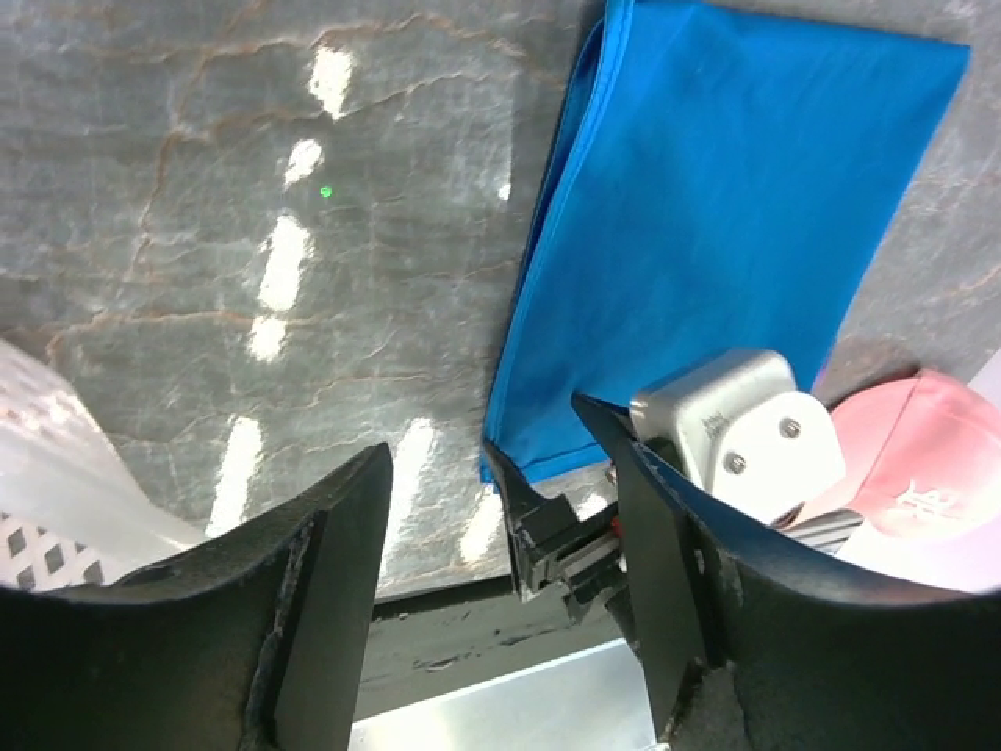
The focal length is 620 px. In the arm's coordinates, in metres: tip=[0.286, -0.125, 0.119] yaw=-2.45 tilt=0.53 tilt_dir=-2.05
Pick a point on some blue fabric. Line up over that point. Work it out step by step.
Blue fabric: pixel (739, 152)
Where the gripper would land: (358, 259)
Error right in the image ≈ 0.186 m
Error up in the image ≈ 0.010 m
Image right, in the arm's axes = (cos(yaw), sin(yaw)) = (cos(-2.45), sin(-2.45)) = (-0.770, -0.638)
Image up, in the arm's axes = (-sin(yaw), cos(yaw)) = (0.638, -0.770)
Move = error right × image right + error up × image up = 0.186 × (-0.770, -0.638) + 0.010 × (0.638, -0.770) = (-0.137, -0.126) m
Target = tip + move = (0.286, -0.125) + (-0.137, -0.126) = (0.149, -0.251) m
Length of the move = √((-0.137)² + (-0.126)²) = 0.186 m
Lined up to begin with (within 0.02 m)? 0.186 ≥ 0.02, so no
